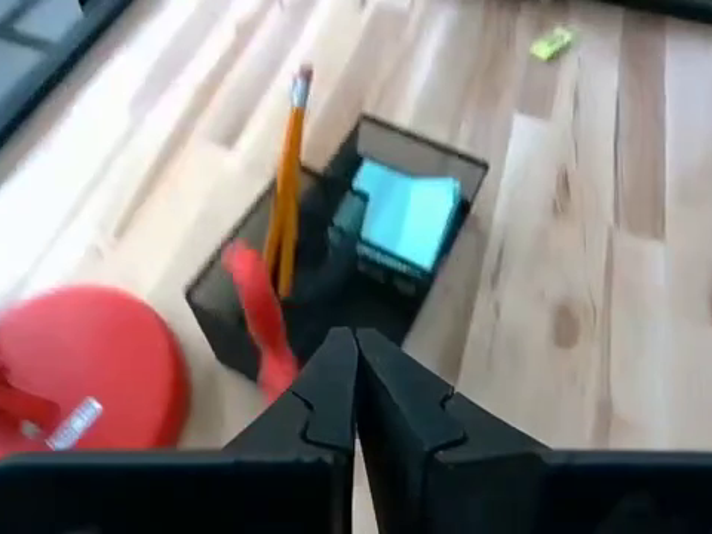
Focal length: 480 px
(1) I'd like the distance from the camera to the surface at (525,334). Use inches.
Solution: 13.5 in
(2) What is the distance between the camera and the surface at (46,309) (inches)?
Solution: 11.6 in
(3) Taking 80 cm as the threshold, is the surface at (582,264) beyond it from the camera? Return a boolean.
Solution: false
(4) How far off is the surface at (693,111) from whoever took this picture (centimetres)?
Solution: 47.0 cm
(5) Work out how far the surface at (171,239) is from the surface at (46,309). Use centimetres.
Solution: 9.9 cm
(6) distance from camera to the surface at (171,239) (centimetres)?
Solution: 35.7 cm
